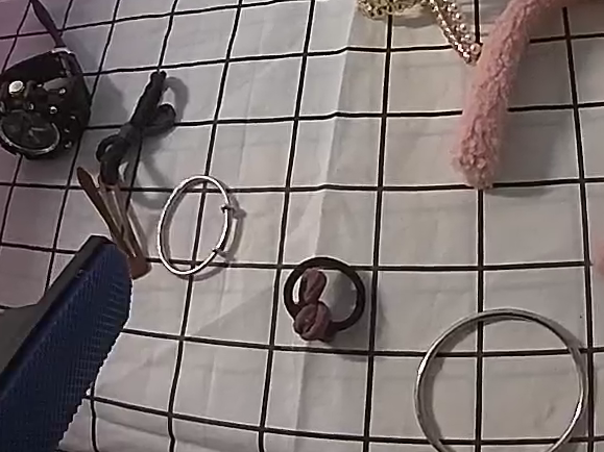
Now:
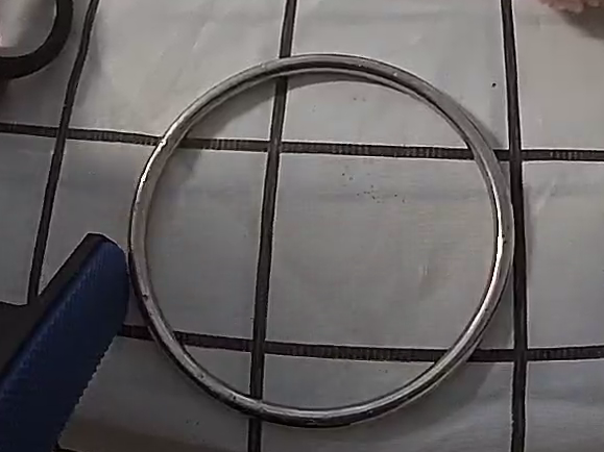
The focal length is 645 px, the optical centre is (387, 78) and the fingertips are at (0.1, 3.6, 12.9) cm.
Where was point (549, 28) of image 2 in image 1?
out of view
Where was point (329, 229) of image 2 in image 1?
[507, 390]
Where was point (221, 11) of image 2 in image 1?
[445, 287]
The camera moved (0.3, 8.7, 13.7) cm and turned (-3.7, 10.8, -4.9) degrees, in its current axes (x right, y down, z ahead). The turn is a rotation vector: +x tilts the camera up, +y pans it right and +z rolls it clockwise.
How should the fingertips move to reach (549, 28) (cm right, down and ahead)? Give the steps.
Match in image 1: out of view, so can't triangulate
Estimated depth: about 13.5 cm
Right of the camera = (x - centre x) * depth / focal length = (549 - 387) * 13.5 / 645 = 3.4 cm
Down from the camera = (y - centre y) * depth / focal length = (28 - 78) * 13.5 / 645 = -1.0 cm
Offset = (right, down, depth) - fingertips = (3.4, -1.0, 13.5) - (0.1, 3.6, 12.9) = (3.3, -4.6, 0.6) cm
Would closing now pinch that exact spot? no
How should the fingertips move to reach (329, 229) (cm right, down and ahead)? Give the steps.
Match in image 1: (507, 390)
Lens distortion: too large to triangulate
Estimated depth: about 11.5 cm
Right of the camera = (x - centre x) * depth / focal length = (329 - 387) * 11.5 / 645 = -1.0 cm
Down from the camera = (y - centre y) * depth / focal length = (229 - 78) * 11.5 / 645 = 2.7 cm
Offset = (right, down, depth) - fingertips = (-1.0, 2.7, 11.5) - (0.1, 3.6, 12.9) = (-1.1, -0.9, -1.4) cm
Would closing now pinch that exact spot? maybe
